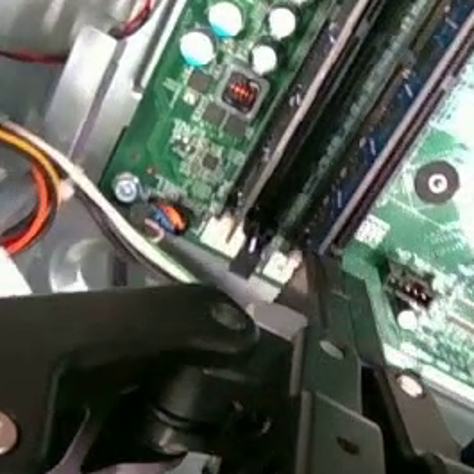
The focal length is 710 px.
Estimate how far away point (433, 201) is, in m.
0.196
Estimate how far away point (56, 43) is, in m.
0.193
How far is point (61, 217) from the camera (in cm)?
21.1
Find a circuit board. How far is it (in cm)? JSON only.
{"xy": [256, 11], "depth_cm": 16.7}
